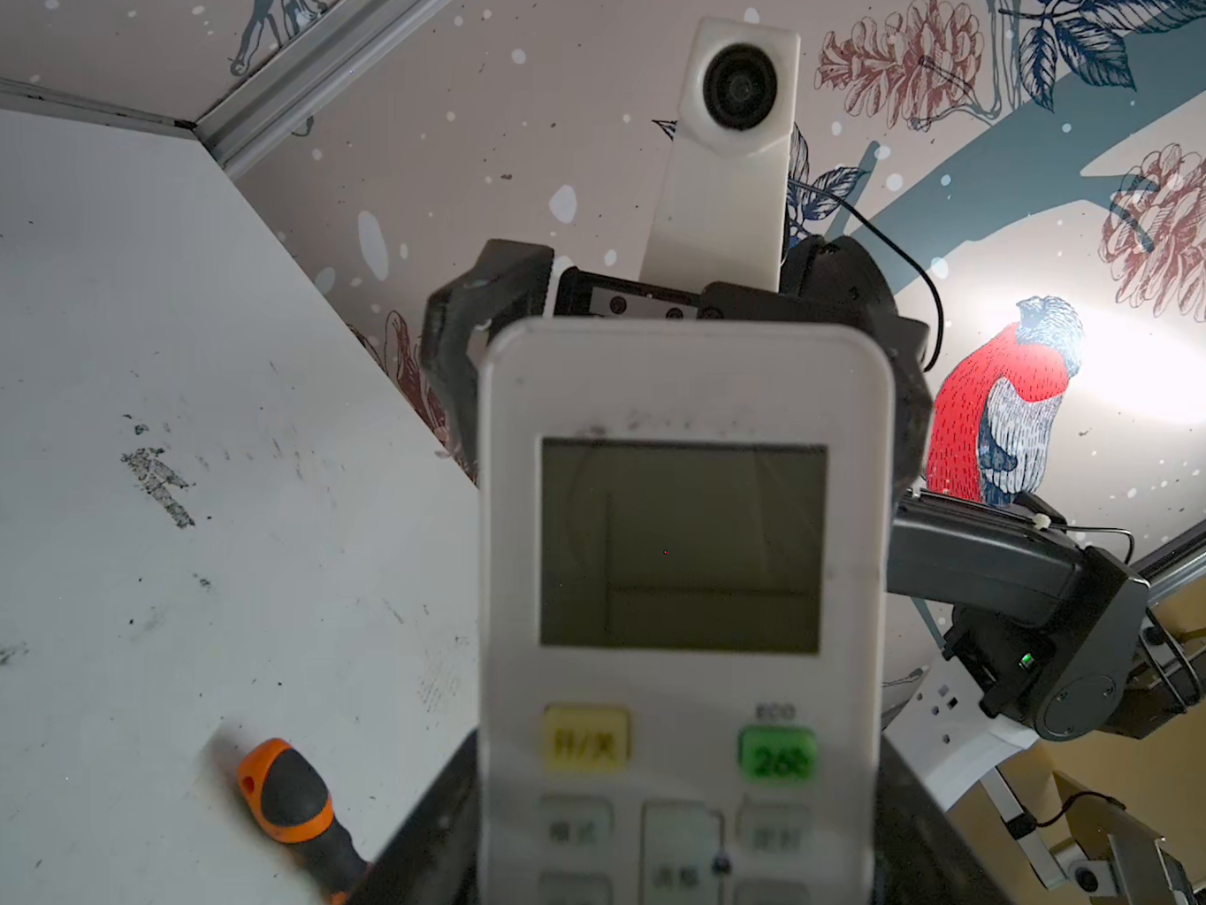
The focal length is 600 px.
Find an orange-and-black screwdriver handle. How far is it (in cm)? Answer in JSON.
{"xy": [290, 804], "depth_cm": 26.3}
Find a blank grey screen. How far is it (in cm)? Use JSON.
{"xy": [680, 537], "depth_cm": 7.8}
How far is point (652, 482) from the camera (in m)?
0.077
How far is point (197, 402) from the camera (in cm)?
36.5
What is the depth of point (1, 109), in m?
0.353
